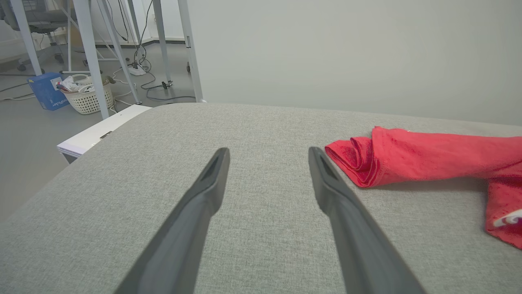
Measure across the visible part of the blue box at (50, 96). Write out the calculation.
Physical size ≈ 21.4 cm
Edges: (43, 74), (54, 109)
Apparent size = √((54 − 43)² + (109 − 74)²) = 37 px
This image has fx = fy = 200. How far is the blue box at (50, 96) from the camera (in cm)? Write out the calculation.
Distance = focal length × physical size ÷ apparent size = 200 × 21.4 ÷ 37 = 115.7 cm
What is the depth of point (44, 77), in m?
1.123
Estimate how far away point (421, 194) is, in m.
0.225
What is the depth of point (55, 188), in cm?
24.9
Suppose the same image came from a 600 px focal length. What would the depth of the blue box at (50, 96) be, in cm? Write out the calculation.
Distance = focal length × physical size ÷ apparent size = 600 × 21.4 ÷ 37 = 347.0 cm
